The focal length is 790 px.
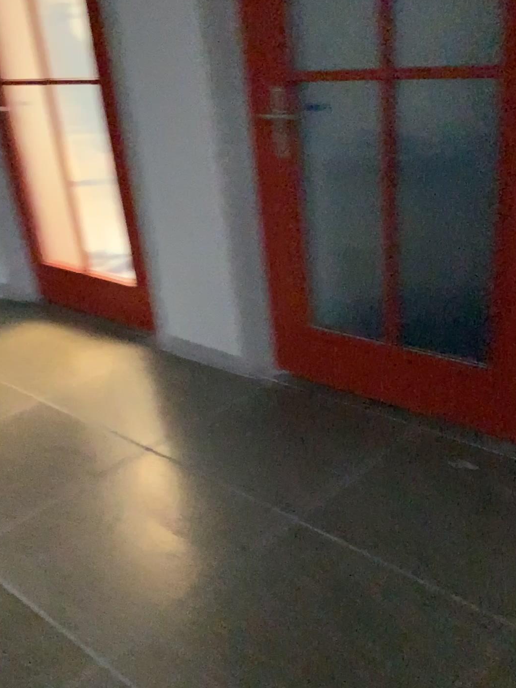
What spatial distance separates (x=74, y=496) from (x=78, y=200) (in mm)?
1818

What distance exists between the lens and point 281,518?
227 centimetres

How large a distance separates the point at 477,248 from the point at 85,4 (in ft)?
6.09

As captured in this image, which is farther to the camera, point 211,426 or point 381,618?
point 211,426

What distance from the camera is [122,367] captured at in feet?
11.1

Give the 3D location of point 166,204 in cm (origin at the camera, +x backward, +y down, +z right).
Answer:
(-320, -56, -36)

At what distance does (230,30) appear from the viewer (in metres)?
2.66

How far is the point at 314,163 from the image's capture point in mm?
3234

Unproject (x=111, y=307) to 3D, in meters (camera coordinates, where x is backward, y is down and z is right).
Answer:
(-3.81, -0.17, -0.70)

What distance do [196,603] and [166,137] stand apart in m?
1.81

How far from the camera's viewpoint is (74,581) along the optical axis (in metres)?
2.10

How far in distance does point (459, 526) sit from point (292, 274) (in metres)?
1.15

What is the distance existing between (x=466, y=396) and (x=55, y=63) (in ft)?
7.61

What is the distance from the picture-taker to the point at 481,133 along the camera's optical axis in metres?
2.23

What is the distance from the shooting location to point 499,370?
2417 mm

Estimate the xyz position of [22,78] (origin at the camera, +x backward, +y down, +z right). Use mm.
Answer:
(-3763, -1238, -1099)

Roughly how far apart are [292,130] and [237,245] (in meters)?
0.49

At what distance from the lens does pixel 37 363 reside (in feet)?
11.5

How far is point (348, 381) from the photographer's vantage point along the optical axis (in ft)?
9.45

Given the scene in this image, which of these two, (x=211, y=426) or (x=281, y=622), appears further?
(x=211, y=426)
